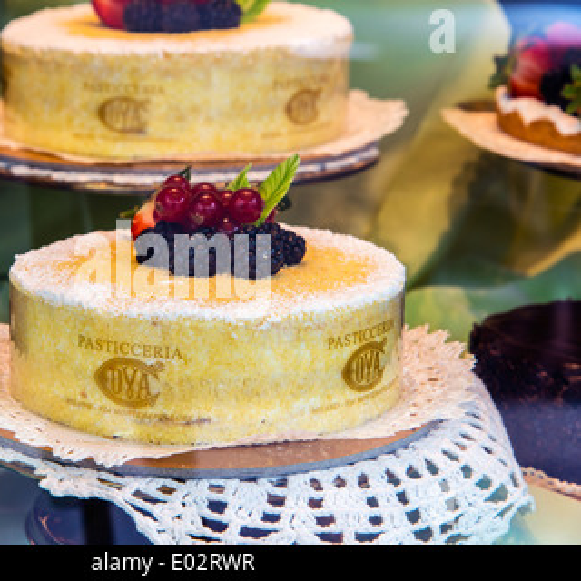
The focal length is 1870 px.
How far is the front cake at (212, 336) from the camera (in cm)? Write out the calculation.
Endpoints: (11, 341), (401, 331)
True span ≈ 18.6 cm
Span in pixels = √((401 - 11)² + (341 - 331)²) = 390 px
Depth = focal length · true span / span in pixels = 1870 · 18.6 / 390 = 89.2 cm
